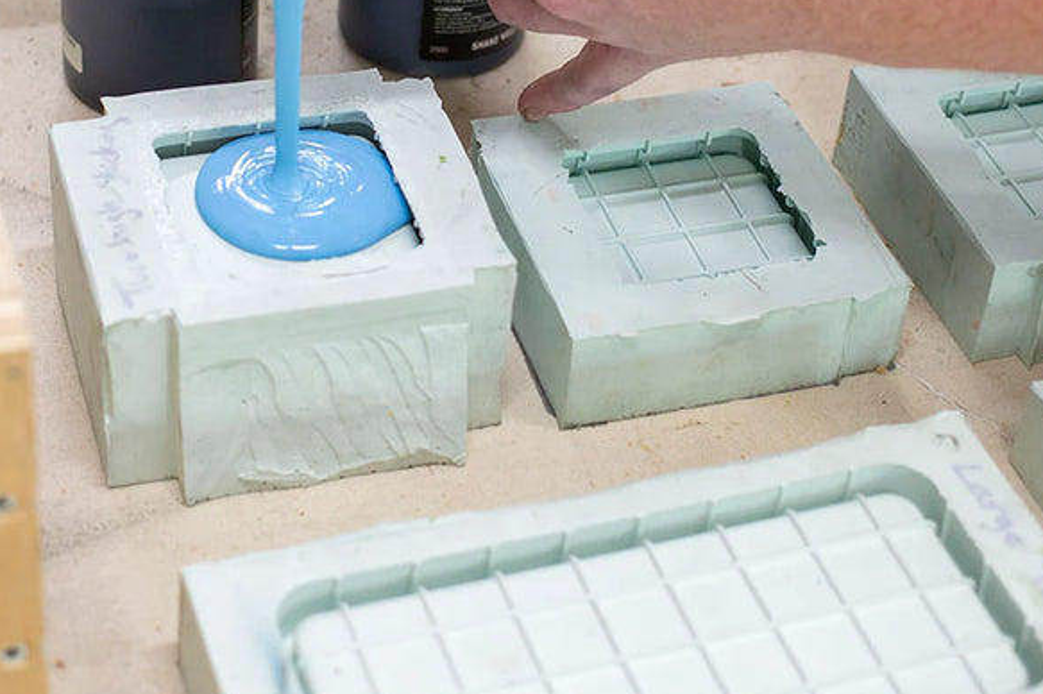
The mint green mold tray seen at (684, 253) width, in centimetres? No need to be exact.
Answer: The mint green mold tray seen at (684, 253): about 14 centimeters.
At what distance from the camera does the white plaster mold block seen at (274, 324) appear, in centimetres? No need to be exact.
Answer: The white plaster mold block seen at (274, 324) sits about 90 centimeters away.
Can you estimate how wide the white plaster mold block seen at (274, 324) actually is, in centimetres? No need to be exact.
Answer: Somewhere near 15 centimeters.
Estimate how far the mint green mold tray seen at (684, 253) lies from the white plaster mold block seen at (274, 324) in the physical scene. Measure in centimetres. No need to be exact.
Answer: The distance is about 15 centimeters.
